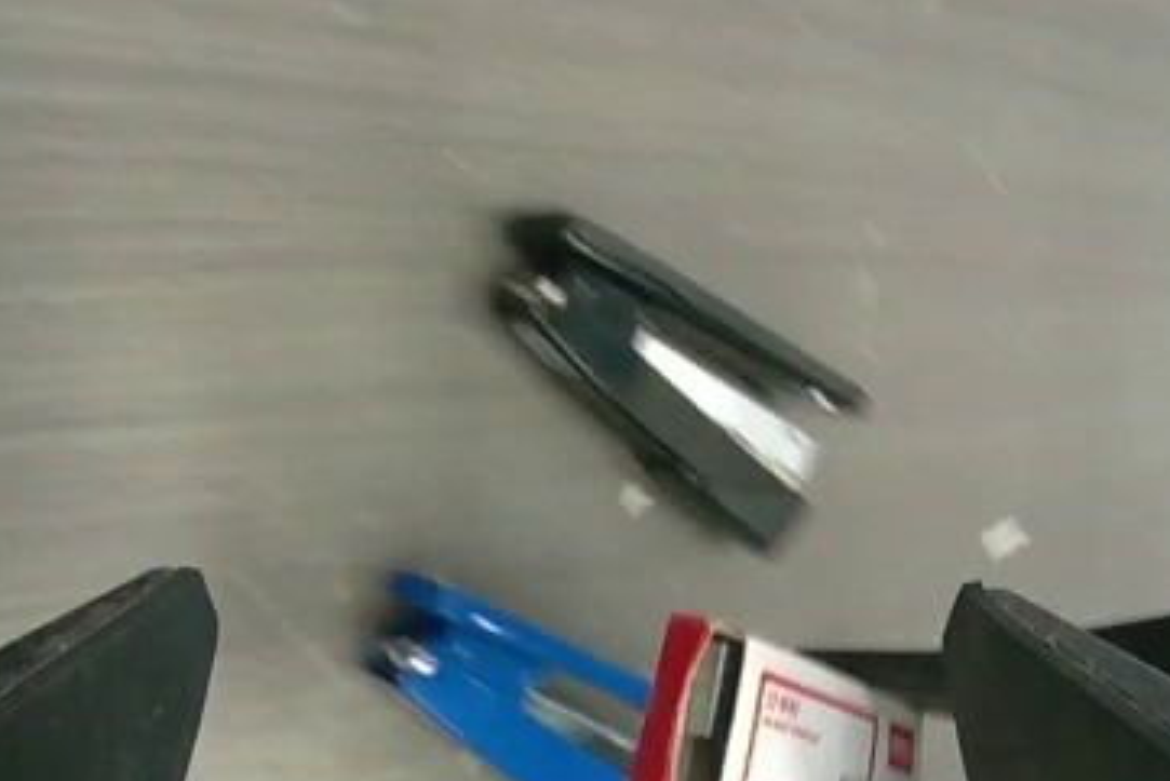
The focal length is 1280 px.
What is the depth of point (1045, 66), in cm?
61.6
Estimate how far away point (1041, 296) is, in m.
0.617
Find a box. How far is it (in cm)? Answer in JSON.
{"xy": [769, 753], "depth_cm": 24.4}
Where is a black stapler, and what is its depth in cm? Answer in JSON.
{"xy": [682, 374], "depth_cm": 42.6}
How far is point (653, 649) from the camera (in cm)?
45.4
